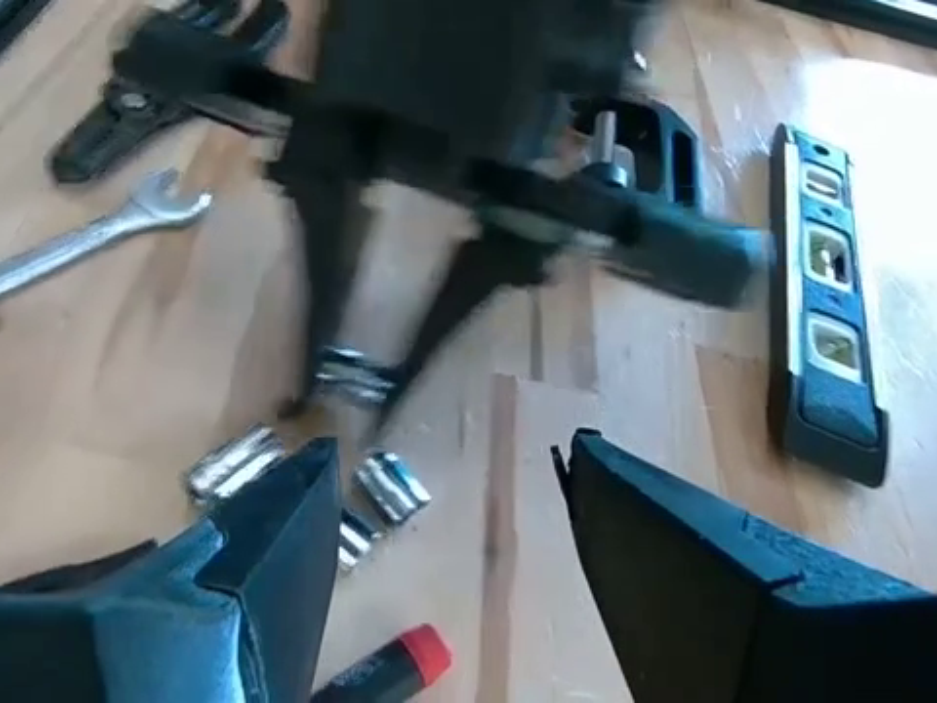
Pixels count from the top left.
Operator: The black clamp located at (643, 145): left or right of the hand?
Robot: For the black clamp located at (643, 145), it's right.
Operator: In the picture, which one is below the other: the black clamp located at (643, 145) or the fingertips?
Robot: In the picture, the fingertips are below the black clamp located at (643, 145).
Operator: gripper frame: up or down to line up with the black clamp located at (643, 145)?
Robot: It's up in the gripper's frame.
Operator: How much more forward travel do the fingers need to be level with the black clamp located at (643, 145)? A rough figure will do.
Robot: 22 centimeters along the approach axis.
